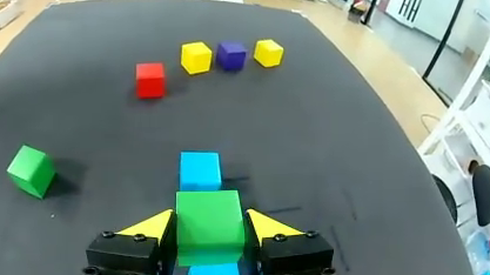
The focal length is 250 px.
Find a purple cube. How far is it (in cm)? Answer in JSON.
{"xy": [232, 55], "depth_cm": 32.9}
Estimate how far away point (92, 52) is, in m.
0.334
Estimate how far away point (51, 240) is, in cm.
14.7
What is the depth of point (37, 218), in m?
0.156
